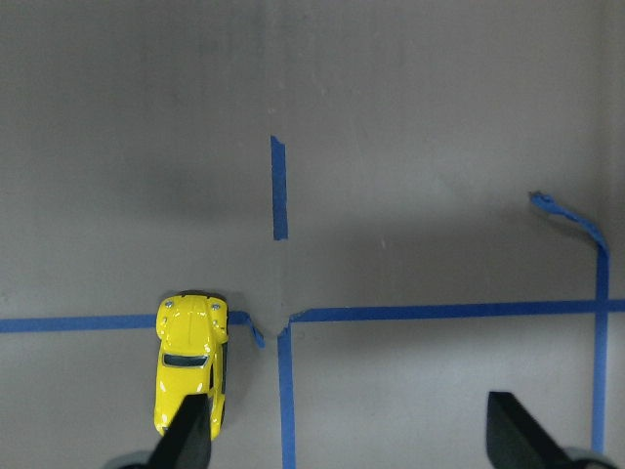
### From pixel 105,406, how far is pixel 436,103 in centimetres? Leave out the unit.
32.7

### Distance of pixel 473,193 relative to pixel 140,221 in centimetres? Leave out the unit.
24.1

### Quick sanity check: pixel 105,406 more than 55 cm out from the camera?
No

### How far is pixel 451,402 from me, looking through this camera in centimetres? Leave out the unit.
34.3

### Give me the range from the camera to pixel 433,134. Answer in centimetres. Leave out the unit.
32.4

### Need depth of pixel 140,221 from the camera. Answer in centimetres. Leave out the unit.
32.2

